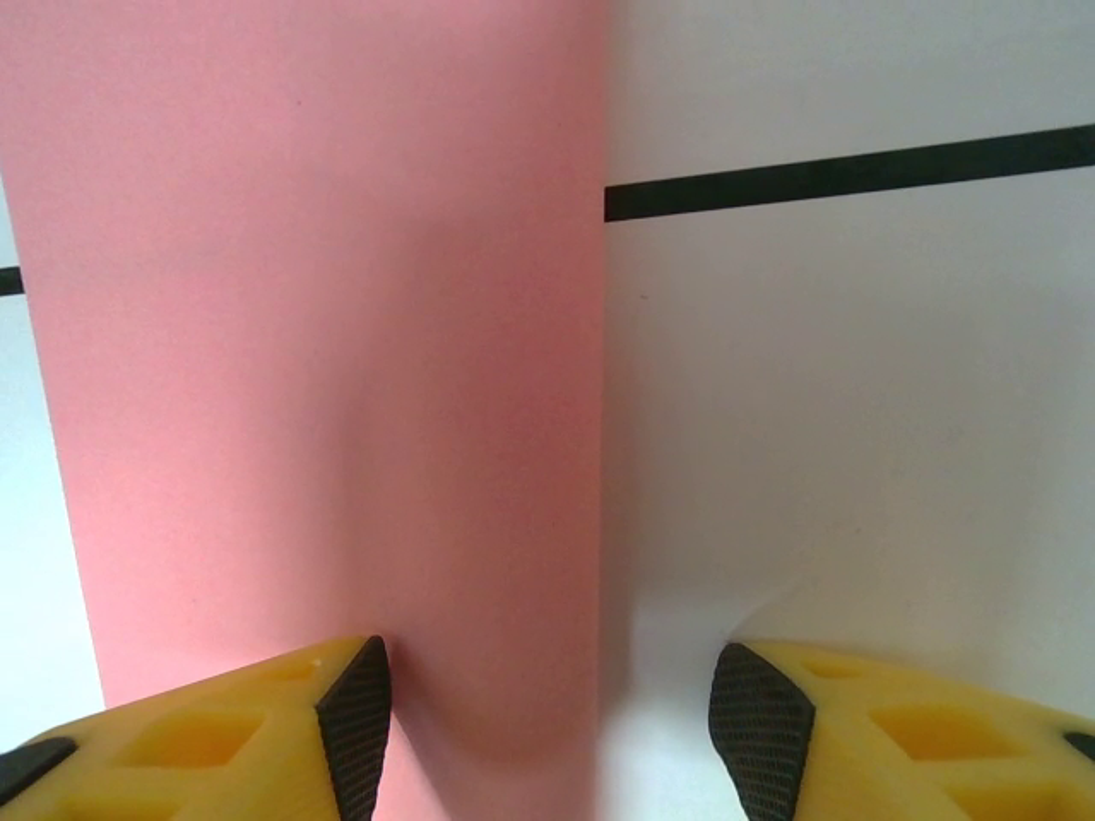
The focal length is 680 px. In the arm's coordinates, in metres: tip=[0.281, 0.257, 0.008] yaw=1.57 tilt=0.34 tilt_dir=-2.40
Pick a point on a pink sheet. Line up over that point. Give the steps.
Pink sheet: pixel (310, 221)
Where the gripper would land: (561, 667)
Offset right in the image ≈ -0.030 m
Offset up in the image ≈ 0.060 m
Image right, in the arm's axes = (cos(yaw), sin(yaw)) = (cos(1.57), sin(1.57)) = (0.001, 1.000)
Image up, in the arm's axes = (-sin(yaw), cos(yaw)) = (-1.000, 0.001)
Move = offset right × image right + offset up × image up = -0.030 × (0.001, 1.000) + 0.060 × (-1.000, 0.001) = (-0.060, -0.030) m
Target = tip + move = (0.281, 0.257) + (-0.060, -0.030) = (0.221, 0.227) m
Distance to move = √((-0.060)² + (-0.030)²) = 0.067 m
Lined up already (within 0.02 m)? 0.067 ≥ 0.02, so no
